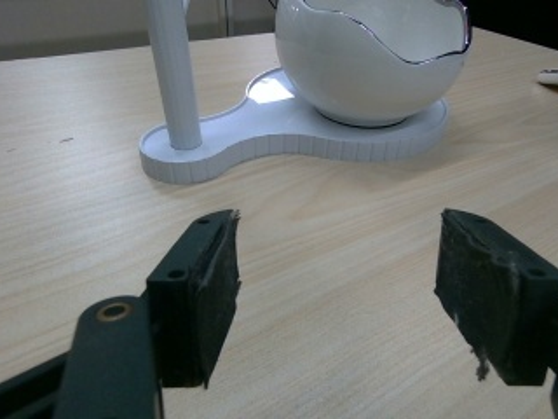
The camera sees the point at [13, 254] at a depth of 19 cm.
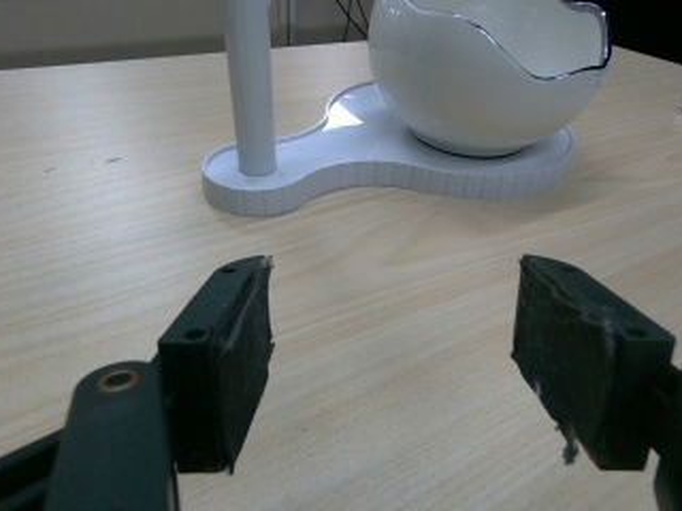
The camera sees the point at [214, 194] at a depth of 24 cm.
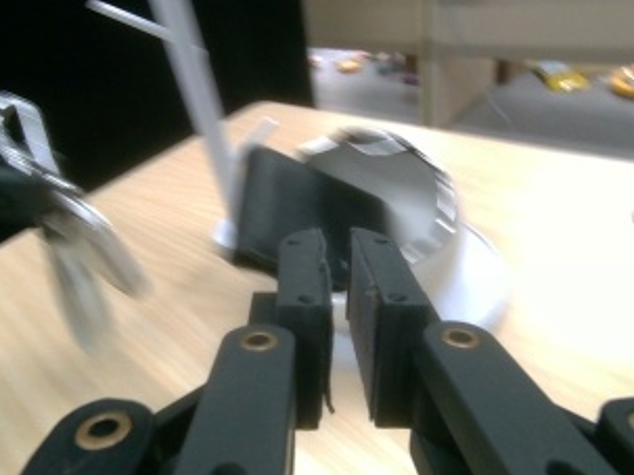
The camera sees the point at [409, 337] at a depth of 8 cm.
